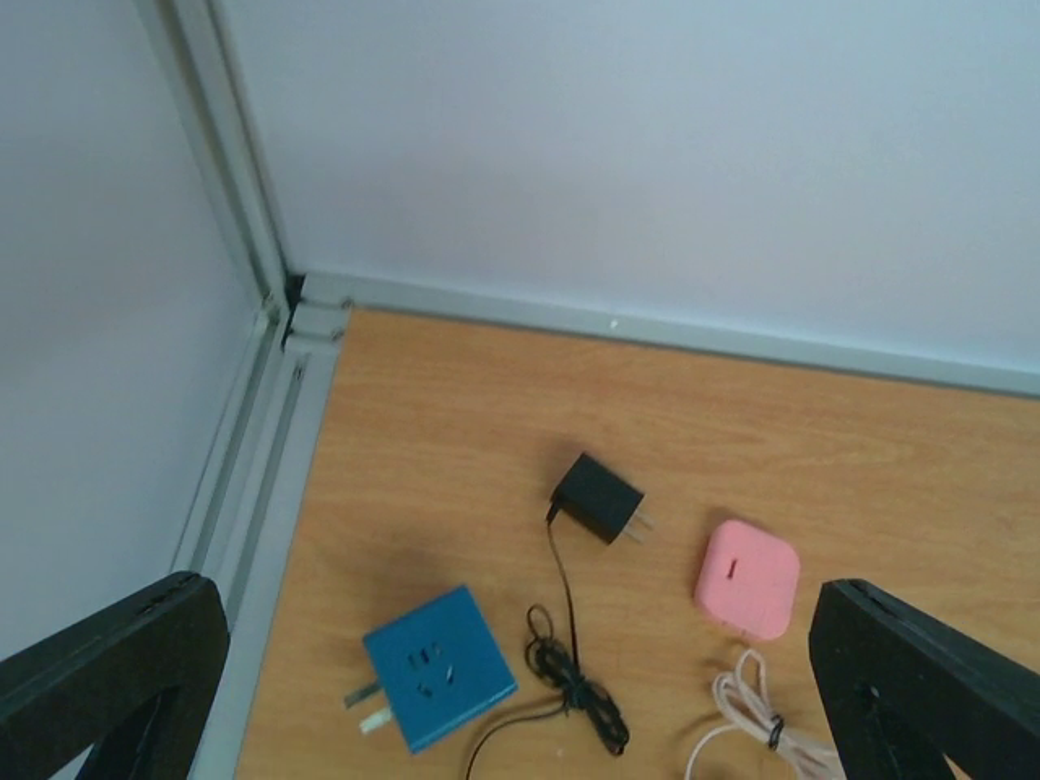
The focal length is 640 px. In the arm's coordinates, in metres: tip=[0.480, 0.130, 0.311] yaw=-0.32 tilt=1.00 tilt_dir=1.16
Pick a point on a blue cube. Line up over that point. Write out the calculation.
Blue cube: pixel (439, 668)
Where the gripper would land: (448, 716)
Offset right in the picture ≈ -0.006 m
Offset up in the picture ≈ 0.020 m
Picture right, in the arm's axes = (cos(yaw), sin(yaw)) = (cos(-0.32), sin(-0.32)) = (0.949, -0.315)
Picture up, in the arm's axes = (-sin(yaw), cos(yaw)) = (0.315, 0.949)
Move = offset right × picture right + offset up × picture up = -0.006 × (0.949, -0.315) + 0.020 × (0.315, 0.949) = (0.001, 0.021) m
Goal = tip + move = (0.480, 0.130) + (0.001, 0.021) = (0.481, 0.151) m
Distance to move = √(0.001² + 0.021²) = 0.021 m
Lined up before moving (within 0.02 m)? 0.021 ≥ 0.02, so no
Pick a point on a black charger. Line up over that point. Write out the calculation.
Black charger: pixel (598, 498)
Where the gripper would land: (448, 716)
Offset right in the picture ≈ 0.086 m
Offset up in the picture ≈ 0.126 m
Picture right, in the arm's axes = (cos(yaw), sin(yaw)) = (cos(-0.32), sin(-0.32)) = (0.949, -0.315)
Picture up, in the arm's axes = (-sin(yaw), cos(yaw)) = (0.315, 0.949)
Move = offset right × picture right + offset up × picture up = 0.086 × (0.949, -0.315) + 0.126 × (0.315, 0.949) = (0.121, 0.092) m
Goal = tip + move = (0.480, 0.130) + (0.121, 0.092) = (0.601, 0.222) m
Distance to move = √(0.121² + 0.092²) = 0.152 m
Lined up before moving (within 0.02 m)? 0.152 ≥ 0.02, so no
